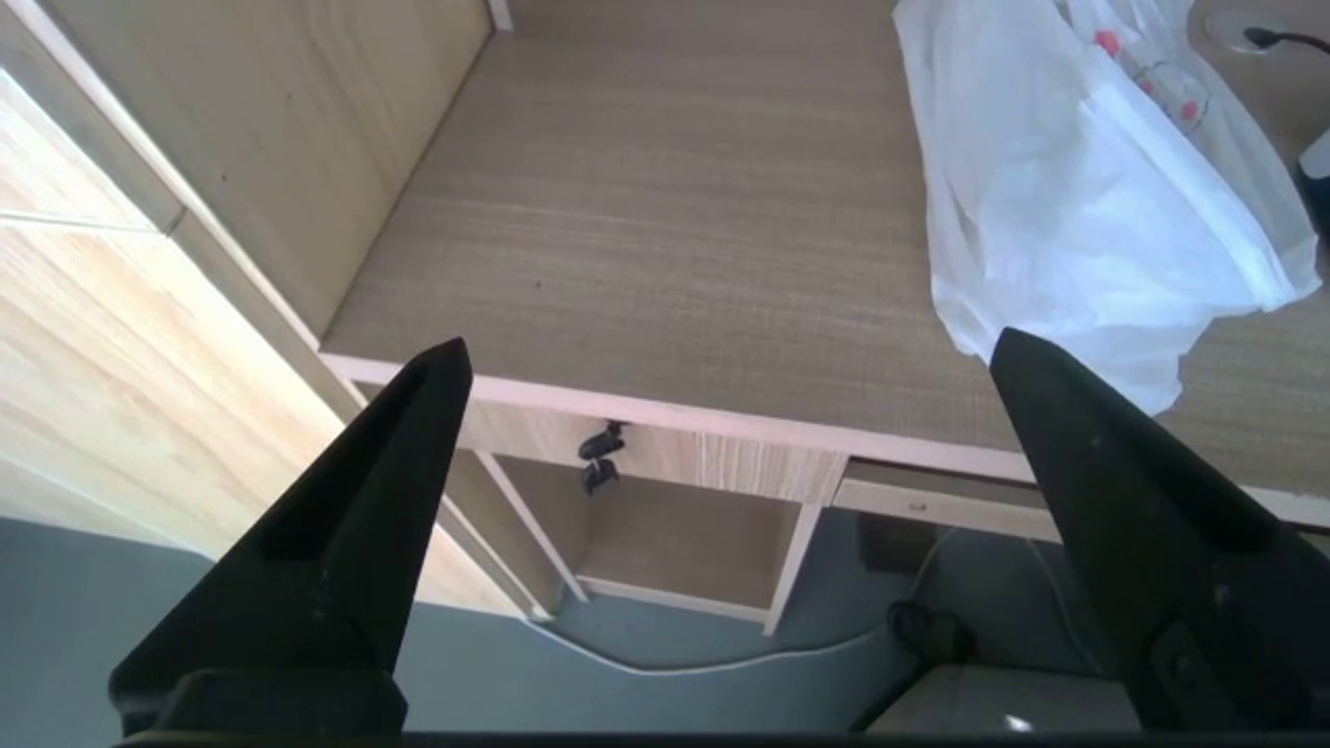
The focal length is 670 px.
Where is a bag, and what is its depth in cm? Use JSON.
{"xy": [1100, 188], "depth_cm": 27.2}
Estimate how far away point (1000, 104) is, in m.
0.320
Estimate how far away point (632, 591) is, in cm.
92.9
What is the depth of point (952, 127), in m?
0.368
